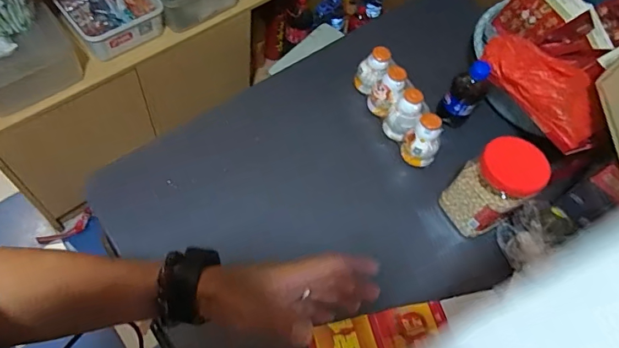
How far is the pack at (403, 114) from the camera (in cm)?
81.8
